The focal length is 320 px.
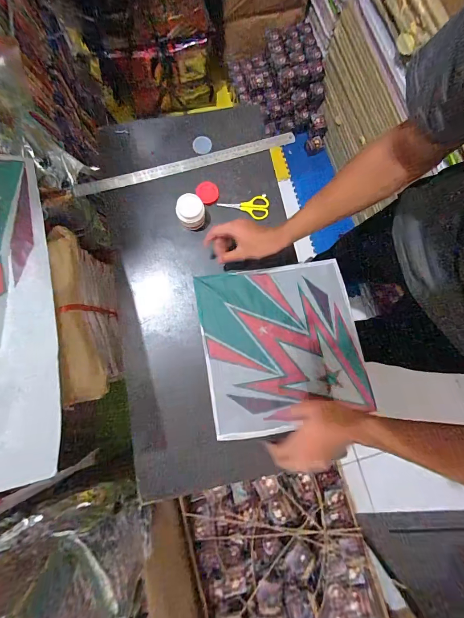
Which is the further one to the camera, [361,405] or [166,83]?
[166,83]

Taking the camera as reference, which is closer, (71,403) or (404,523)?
(71,403)

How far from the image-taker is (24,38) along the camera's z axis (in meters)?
0.612

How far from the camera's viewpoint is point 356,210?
0.508 m

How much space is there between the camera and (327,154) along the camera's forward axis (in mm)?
1411

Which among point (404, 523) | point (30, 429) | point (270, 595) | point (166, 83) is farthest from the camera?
point (404, 523)

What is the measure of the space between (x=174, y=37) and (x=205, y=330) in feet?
3.881

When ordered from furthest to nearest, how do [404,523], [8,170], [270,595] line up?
[404,523] > [270,595] > [8,170]

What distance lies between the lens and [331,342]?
0.696 meters

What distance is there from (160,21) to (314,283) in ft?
3.650

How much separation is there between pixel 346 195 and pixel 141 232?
0.426 m

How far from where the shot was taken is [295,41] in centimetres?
117.3

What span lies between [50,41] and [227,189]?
0.702m

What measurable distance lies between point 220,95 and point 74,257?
3.713 feet

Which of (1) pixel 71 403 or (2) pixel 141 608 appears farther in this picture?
(1) pixel 71 403

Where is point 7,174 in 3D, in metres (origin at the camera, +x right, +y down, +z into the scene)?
(-0.304, -0.188, 0.394)

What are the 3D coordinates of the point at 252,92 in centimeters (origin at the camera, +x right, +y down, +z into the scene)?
(9.6, -102.5, 131.1)

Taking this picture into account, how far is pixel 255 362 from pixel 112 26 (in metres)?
1.226

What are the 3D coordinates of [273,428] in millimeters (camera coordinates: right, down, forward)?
(77, 207, 678)

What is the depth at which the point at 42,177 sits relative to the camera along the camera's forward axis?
63.7cm

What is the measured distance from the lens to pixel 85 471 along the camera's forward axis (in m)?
0.710

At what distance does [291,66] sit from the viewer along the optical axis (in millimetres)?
1176

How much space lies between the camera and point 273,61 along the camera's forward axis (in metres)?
1.149
